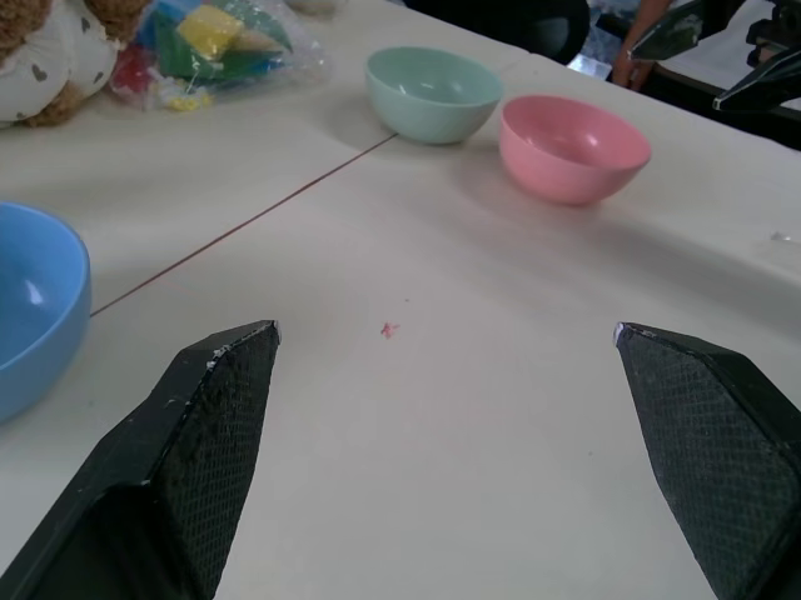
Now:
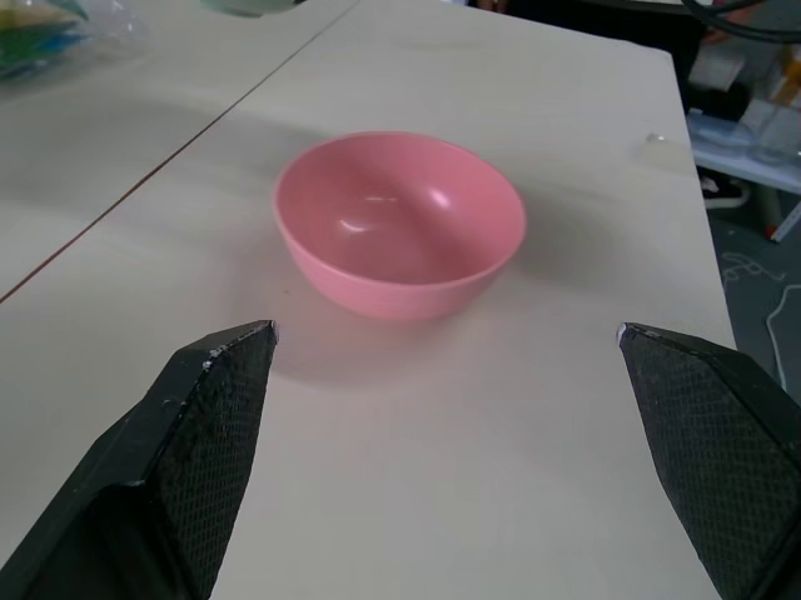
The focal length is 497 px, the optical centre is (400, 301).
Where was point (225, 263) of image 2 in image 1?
[363, 265]
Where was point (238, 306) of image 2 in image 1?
[368, 302]
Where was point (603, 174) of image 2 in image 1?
[719, 261]
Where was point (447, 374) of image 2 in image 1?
[535, 400]
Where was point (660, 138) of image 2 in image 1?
[786, 238]
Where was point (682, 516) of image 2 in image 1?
on the gripper
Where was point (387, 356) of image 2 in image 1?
[485, 372]
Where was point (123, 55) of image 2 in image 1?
[308, 83]
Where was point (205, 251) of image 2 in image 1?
[348, 252]
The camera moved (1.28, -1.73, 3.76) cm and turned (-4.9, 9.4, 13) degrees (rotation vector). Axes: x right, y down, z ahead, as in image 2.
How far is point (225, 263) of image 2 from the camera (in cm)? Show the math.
In image 1: (363, 265)
Lens distortion: small
Without the rotation = (363, 265) rotated by (4.9, -9.4, -13) degrees = (267, 240)
Parallax in x = 267 - 225 = 42 px
Pixels from centre = 267 - 400 = -133 px
Depth = (focal length * move right - pixels from centre * move ahead) / parallax = (497 * 1.28 - (-133) * 3.76) / 42 = (636.16 - (-500.08)) / 42 = 1136.24 / 42 = 27.1 cm
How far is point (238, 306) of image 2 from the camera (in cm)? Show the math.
In image 1: (368, 302)
Lens distortion: small
Without the rotation = (368, 302) rotated by (4.9, -9.4, -13) degrees = (281, 276)
Parallax in x = 281 - 238 = 43 px
Pixels from centre = 281 - 400 = -119 px
Depth = (focal length * move right - pixels from centre * move ahead) / parallax = (497 * 1.28 - (-119) * 3.76) / 43 = (636.16 - (-447.44)) / 43 = 1083.6 / 43 = 25.2 cm
